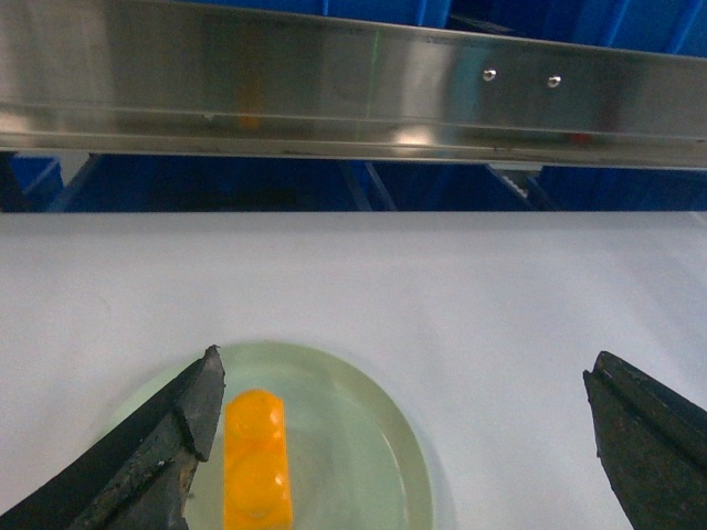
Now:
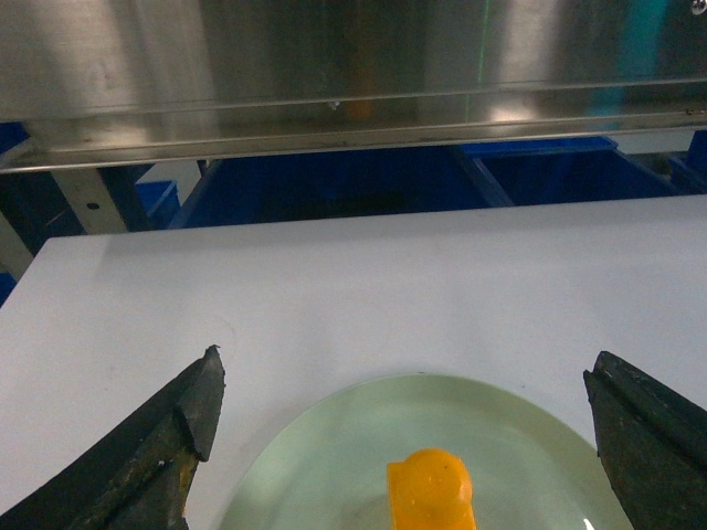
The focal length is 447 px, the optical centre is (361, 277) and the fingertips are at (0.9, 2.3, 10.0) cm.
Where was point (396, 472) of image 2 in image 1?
[228, 406]
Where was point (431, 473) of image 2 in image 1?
[252, 404]
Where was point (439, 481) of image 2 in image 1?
[256, 409]
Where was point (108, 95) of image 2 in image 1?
out of view
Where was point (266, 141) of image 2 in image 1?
[152, 141]
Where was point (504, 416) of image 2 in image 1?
[328, 374]
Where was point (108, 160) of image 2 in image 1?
out of view
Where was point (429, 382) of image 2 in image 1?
[270, 348]
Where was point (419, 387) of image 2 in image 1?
[262, 352]
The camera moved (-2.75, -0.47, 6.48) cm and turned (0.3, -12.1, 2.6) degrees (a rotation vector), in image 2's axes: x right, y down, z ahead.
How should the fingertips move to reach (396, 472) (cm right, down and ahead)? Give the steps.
Match in image 1: (228, 406)
Lens distortion: small
With the camera's turn undone = (228, 406) rotated by (-0.3, 12.1, -2.6) degrees = (332, 407)
Disparity in y = 407 − 472 = -65 px
Pixels from centre = 407 − 277 = 130 px
Depth = (focal length × move down − pixels from centre × move ahead) ÷ disparity = (447 × (-0.47) − 130 × 6.48) ÷ (-65) = (-210.09 − 842.4) ÷ (-65) = -1052.49 ÷ (-65) = 16.2 cm
Right of the camera = (x − centre x) × depth ÷ focal length = (396 − 361) × 16.2 ÷ 447 = 1.3 cm
Down from the camera = (y − centre y) × depth ÷ focal length = (472 − 277) × 16.2 ÷ 447 = 7.1 cm
From the fingertips = (right, down, depth) − fingertips = (1.3, 7.1, 16.2) − (0.9, 2.3, 10.0) = (0.4, 4.8, 6.2) cm
Between the fingers? no
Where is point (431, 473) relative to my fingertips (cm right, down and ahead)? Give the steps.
Match in image 1: (252, 404)
Lens distortion: small
With the camera's turn undone = (252, 404) rotated by (-0.3, 12.1, -2.6) degrees = (354, 406)
Disparity in x = 354 − 431 = -77 px
Pixels from centre = 354 − 361 = -7 px
Depth = (focal length × move right − pixels from centre × move ahead) ÷ disparity = (447 × (-2.75) − (-7) × 6.48) ÷ (-77) = (-1229.25 − (-45.36)) ÷ (-77) = -1183.89 ÷ (-77) = 15.4 cm
Right of the camera = (x − centre x) × depth ÷ focal length = (431 − 361) × 15.4 ÷ 447 = 2.4 cm
Down from the camera = (y − centre y) × depth ÷ focal length = (473 − 277) × 15.4 ÷ 447 = 6.8 cm
From the fingertips = (right, down, depth) − fingertips = (2.4, 6.8, 15.4) − (0.9, 2.3, 10.0) = (1.5, 4.5, 5.4) cm
Between the fingers? no
